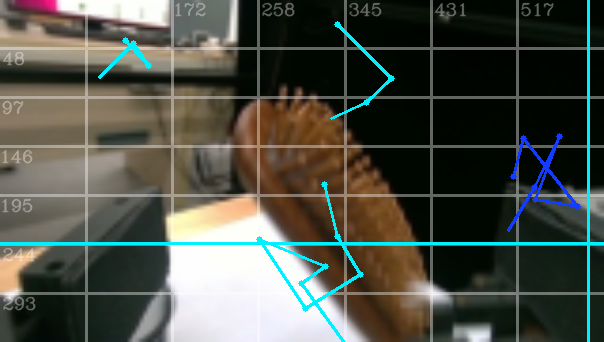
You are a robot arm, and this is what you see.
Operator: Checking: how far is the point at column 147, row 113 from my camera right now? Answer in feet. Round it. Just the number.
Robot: 5
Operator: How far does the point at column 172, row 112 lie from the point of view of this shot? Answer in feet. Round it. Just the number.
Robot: 5
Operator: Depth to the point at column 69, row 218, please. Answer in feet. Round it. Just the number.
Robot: 5
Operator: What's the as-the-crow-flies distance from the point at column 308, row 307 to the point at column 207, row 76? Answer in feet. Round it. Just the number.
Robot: 3
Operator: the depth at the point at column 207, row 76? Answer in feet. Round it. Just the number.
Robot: 4
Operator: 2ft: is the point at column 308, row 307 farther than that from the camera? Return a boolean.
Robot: False
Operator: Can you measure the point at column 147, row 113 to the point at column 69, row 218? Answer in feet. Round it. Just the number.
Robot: 2
